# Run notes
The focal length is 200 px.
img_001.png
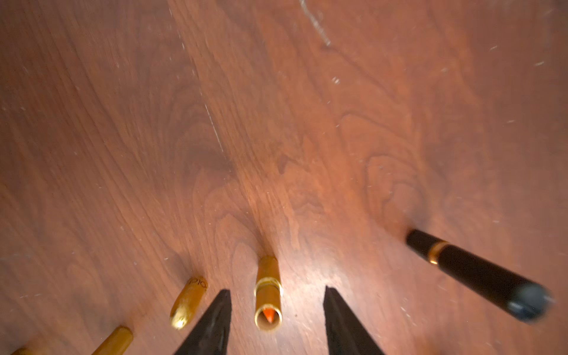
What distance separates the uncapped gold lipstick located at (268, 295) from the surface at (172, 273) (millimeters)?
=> about 98 mm
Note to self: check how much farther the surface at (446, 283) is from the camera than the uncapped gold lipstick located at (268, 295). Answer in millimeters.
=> about 56 mm
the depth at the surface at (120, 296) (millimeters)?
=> about 175 mm
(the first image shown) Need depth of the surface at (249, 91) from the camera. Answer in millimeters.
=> about 160 mm
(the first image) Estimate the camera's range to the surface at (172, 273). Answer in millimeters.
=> about 175 mm
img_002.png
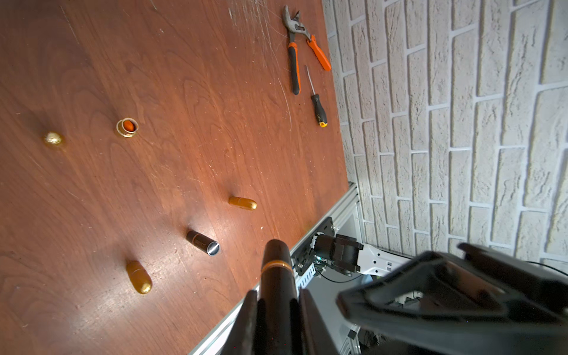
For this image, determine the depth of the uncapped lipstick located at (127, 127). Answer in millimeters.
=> about 233 mm
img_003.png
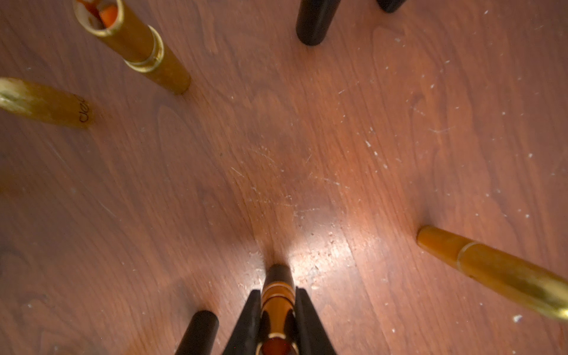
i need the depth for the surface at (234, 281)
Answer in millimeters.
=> about 141 mm
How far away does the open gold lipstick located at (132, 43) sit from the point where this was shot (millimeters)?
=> about 81 mm
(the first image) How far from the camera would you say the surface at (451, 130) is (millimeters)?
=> about 169 mm
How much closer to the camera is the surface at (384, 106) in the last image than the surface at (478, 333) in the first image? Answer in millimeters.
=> 58 mm
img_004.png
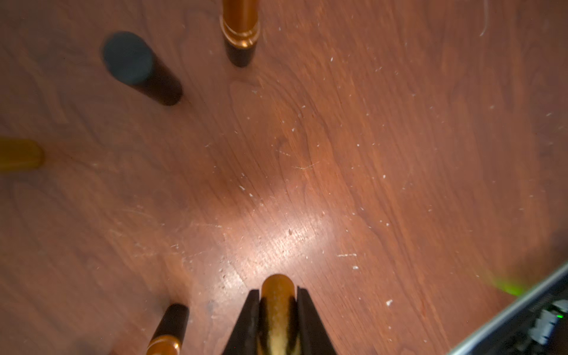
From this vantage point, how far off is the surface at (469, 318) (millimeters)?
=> about 223 mm
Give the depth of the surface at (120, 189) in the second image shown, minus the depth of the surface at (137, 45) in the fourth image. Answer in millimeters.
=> 184 mm
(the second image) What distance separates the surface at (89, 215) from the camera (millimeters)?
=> about 253 mm
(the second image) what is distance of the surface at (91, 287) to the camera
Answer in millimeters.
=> about 257 mm
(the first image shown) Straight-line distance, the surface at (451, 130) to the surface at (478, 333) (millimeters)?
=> about 188 mm
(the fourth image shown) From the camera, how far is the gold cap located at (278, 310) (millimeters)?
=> about 76 mm
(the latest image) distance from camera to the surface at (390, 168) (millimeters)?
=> about 174 mm
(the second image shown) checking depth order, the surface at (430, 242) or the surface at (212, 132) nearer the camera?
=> the surface at (212, 132)
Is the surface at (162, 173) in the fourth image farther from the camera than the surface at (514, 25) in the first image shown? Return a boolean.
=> false
